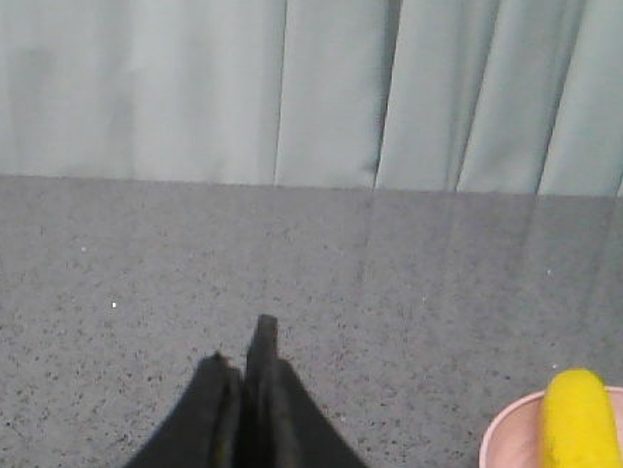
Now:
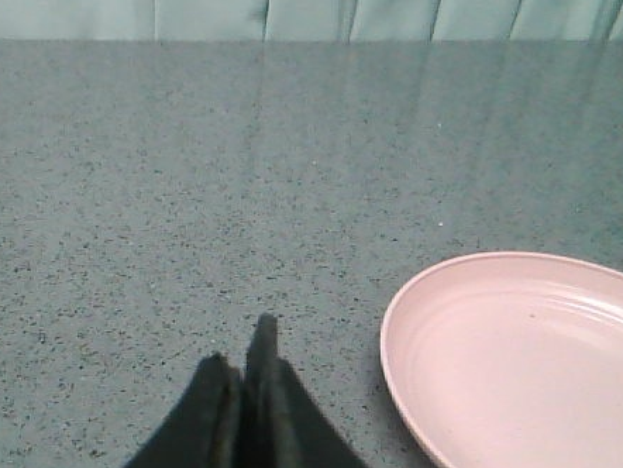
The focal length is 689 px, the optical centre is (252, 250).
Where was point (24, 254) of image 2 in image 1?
[157, 365]
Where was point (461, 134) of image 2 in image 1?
[571, 282]
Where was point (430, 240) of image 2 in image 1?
[544, 381]
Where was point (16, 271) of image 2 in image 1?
[149, 379]
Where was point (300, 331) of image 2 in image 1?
[414, 459]
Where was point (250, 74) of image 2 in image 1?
[361, 217]
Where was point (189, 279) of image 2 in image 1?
hidden
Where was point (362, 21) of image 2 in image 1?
[469, 175]
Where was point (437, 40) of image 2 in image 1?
[543, 194]
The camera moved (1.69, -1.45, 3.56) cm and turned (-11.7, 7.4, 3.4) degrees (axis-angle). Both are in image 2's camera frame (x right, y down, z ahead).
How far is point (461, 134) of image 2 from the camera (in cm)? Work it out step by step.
Match in image 1: (571, 282)
Lens distortion: small
With the camera's turn undone = (571, 282) rotated by (11.7, -7.4, -3.4) degrees = (469, 126)
Disparity in x = 469 - 461 = 8 px, too small to triangulate
Depth by eye ≈ 59.0 cm
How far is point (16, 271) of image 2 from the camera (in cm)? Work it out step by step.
Match in image 1: (149, 379)
Lens distortion: small
With the camera's turn undone = (149, 379) rotated by (11.7, -7.4, -3.4) degrees = (62, 247)
Disparity in x = 62 - 16 = 46 px
Pixels from centre = 62 - 252 = -190 px
Depth = (focal length · move right - pixels from centre · move ahead) / disparity = (689 · 1.69 - (-190) · 3.56) / 46 = (1164.41 - (-676.4)) / 46 = 1840.81 / 46 = 40.0 cm
